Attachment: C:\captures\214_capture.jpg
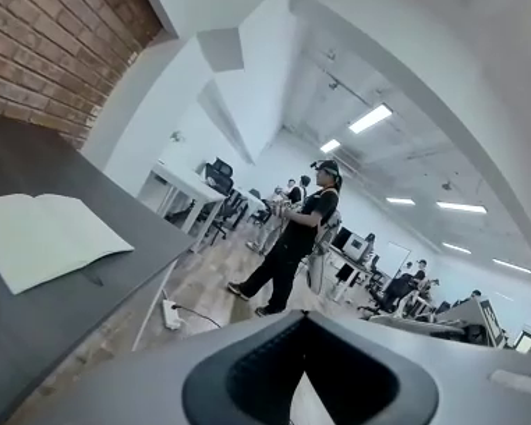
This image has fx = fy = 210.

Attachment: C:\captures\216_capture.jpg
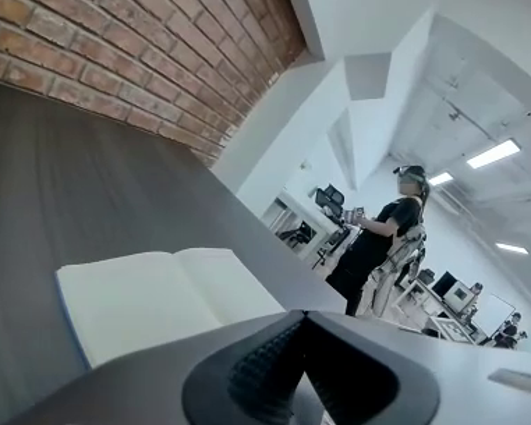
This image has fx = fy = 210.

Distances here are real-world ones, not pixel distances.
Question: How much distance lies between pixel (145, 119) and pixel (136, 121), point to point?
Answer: Best guess: 3 centimeters.

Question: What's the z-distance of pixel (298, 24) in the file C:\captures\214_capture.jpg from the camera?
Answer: Roughly 185 centimeters.

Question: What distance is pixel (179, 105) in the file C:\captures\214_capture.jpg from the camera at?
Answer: 115 centimeters, roughly.

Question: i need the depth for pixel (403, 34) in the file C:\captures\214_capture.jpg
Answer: Somewhere near 91 centimeters.

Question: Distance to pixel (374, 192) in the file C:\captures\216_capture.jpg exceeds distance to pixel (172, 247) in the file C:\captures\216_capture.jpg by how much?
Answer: About 376 centimeters further away.

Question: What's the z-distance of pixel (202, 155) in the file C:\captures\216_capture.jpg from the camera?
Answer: The depth is 91 centimeters.

